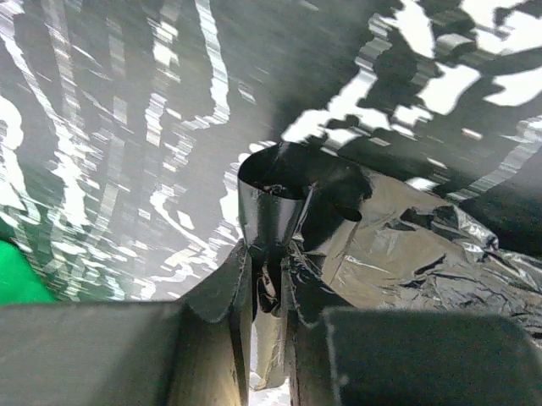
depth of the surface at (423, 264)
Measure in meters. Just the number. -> 0.127
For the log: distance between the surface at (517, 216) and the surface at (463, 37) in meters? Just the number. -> 0.071
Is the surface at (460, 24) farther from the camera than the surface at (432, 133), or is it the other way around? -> surface at (432, 133)
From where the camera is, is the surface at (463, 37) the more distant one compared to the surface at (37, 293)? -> no
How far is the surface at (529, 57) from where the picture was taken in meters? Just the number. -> 0.087
